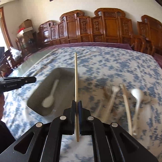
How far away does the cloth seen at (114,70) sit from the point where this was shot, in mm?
Looks like 344 mm.
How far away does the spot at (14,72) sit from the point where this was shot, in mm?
Looks like 599 mm.
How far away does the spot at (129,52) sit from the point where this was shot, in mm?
Looks like 482 mm.
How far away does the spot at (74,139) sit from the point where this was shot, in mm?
Looks like 154 mm.
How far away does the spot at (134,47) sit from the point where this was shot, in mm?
Looks like 763 mm.
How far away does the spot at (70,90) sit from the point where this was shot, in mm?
Looks like 237 mm.
